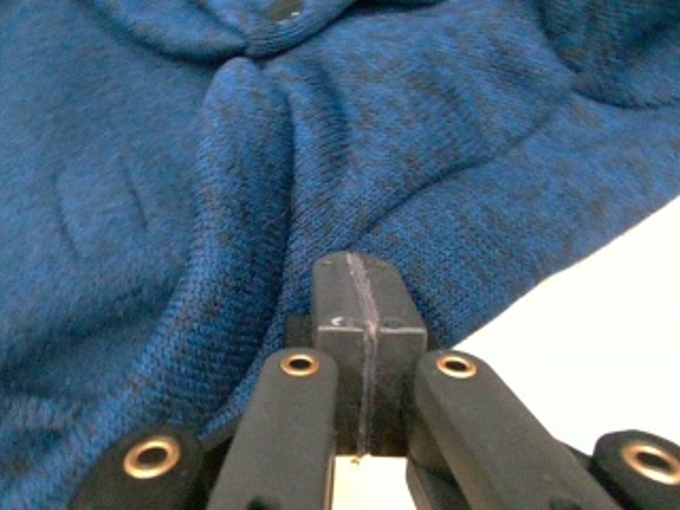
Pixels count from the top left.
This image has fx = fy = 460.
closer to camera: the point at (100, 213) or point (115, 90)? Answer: the point at (100, 213)
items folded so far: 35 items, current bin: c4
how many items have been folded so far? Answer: 35 items have been folded so far.
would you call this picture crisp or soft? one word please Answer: soft
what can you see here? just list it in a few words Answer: blue knit garment, black gripper, white surface
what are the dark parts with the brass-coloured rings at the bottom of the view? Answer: they look like parts of the gripper holding the camera.
